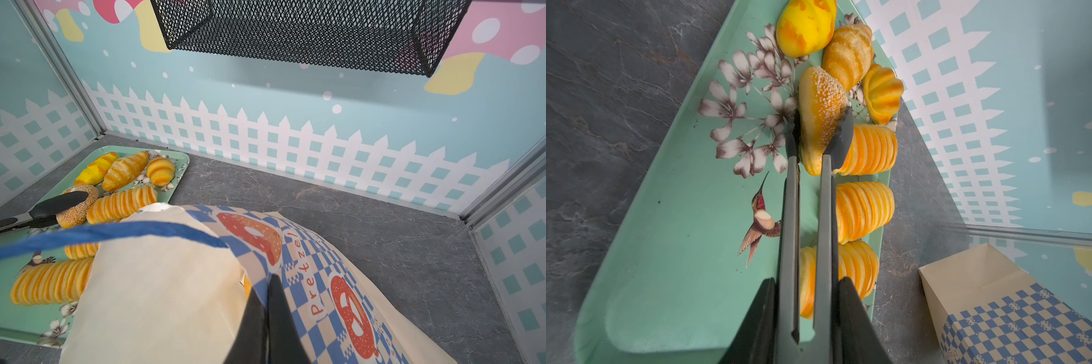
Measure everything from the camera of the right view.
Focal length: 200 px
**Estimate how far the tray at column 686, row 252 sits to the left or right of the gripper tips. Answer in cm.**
left 9.1

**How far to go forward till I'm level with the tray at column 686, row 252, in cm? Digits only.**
5.6

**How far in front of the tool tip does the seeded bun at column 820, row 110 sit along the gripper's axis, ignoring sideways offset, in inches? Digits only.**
4.7

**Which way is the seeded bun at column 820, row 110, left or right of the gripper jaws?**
right

